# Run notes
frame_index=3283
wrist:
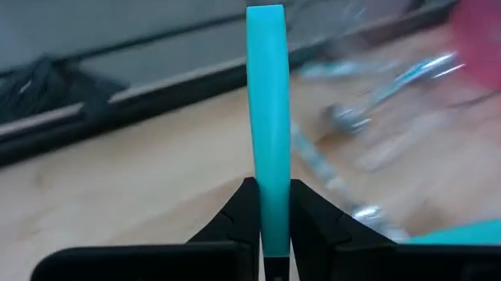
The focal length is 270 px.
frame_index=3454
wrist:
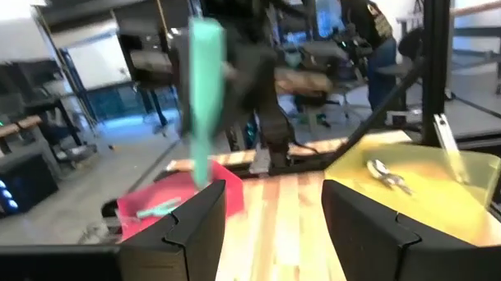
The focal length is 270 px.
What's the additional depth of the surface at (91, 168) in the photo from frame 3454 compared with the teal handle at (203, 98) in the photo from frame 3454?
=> 133.1 in.
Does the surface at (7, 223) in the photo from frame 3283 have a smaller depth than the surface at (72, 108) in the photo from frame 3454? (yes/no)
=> Yes.
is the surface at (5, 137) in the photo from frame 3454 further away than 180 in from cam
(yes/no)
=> No.
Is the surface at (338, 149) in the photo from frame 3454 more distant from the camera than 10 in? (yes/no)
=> Yes.
